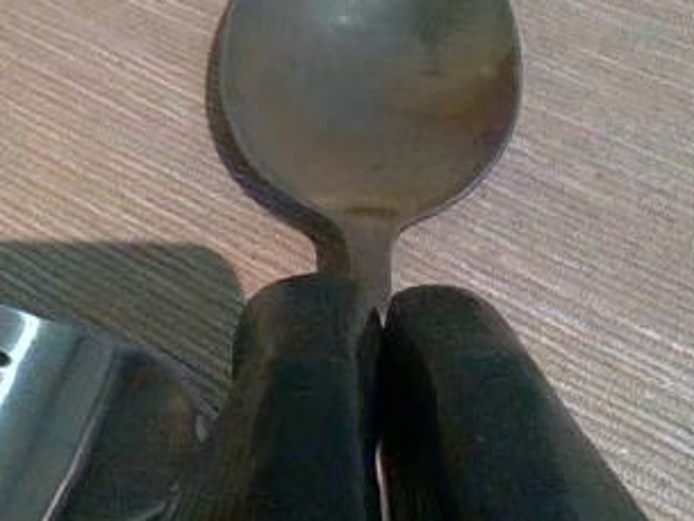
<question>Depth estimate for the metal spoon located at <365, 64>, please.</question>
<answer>about 0.137 meters</answer>
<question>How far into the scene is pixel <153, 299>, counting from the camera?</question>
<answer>about 0.123 meters</answer>
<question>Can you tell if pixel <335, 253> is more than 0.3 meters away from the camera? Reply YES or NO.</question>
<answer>NO</answer>
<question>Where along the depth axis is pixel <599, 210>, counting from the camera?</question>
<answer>about 0.126 meters</answer>
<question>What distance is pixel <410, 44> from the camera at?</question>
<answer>about 0.139 meters</answer>
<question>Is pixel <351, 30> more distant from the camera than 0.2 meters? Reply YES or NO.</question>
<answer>NO</answer>
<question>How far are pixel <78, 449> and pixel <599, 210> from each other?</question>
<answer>about 0.075 meters</answer>
